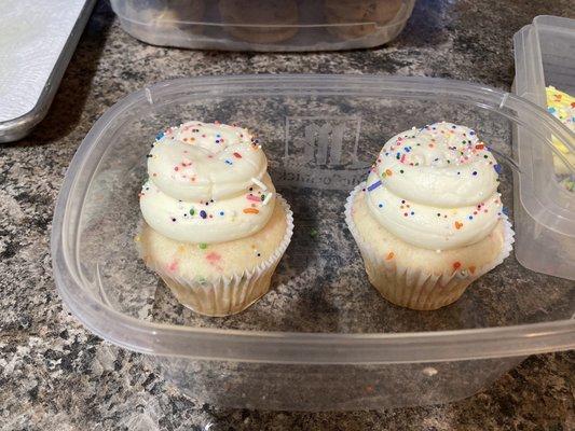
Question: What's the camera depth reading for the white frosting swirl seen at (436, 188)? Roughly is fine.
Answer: About 37 cm.

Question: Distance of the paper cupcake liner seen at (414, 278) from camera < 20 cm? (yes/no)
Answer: no

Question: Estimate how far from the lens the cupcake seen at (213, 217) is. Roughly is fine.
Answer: It's about 36 cm away.

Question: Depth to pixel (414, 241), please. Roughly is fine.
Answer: It's about 37 cm away.

